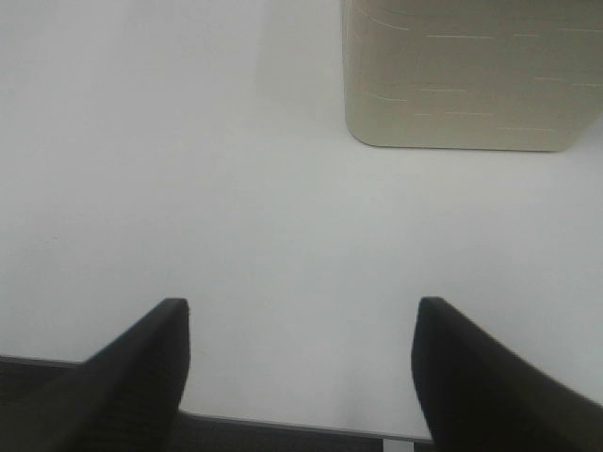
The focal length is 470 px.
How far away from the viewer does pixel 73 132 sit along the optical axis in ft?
1.367

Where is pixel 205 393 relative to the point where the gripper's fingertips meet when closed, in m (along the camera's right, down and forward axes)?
(-0.061, 0.085, 0.181)

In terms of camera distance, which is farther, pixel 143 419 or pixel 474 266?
pixel 474 266

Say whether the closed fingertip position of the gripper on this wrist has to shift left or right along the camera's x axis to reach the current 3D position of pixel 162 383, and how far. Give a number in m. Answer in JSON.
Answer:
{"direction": "left", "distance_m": 0.029}

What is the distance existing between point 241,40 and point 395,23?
0.759 ft

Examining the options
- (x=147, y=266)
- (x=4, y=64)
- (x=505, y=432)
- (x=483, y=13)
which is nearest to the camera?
(x=505, y=432)

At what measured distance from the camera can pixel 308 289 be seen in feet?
1.119

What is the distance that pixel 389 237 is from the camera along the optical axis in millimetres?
366

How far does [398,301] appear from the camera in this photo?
1.106ft

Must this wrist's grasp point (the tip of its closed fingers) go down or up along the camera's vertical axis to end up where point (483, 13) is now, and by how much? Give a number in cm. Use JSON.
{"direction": "up", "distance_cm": 15.1}

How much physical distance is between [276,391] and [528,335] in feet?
0.573

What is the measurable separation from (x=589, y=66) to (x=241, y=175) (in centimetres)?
26.5

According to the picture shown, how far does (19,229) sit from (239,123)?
19.5 centimetres

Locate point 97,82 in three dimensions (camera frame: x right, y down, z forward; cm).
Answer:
(-19.4, -12.1, 45.1)

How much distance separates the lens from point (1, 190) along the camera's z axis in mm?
381

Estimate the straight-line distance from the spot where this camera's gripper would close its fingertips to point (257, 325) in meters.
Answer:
0.213

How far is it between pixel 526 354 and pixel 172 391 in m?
0.283

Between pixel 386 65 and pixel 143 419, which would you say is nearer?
pixel 143 419

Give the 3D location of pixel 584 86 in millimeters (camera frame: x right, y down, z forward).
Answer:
(201, -88, 338)

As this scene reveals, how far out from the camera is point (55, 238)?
0.359 metres

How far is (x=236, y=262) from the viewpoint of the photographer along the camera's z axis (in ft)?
1.154

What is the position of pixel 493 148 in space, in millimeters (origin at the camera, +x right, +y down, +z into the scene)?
(165, -53, 408)

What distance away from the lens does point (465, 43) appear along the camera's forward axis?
0.311 metres

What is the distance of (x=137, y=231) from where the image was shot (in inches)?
14.32

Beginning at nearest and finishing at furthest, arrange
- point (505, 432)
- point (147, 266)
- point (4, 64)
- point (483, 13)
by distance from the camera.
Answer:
point (505, 432)
point (483, 13)
point (147, 266)
point (4, 64)

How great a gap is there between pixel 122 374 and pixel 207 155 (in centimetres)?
33.8

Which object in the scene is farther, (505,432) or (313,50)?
(313,50)
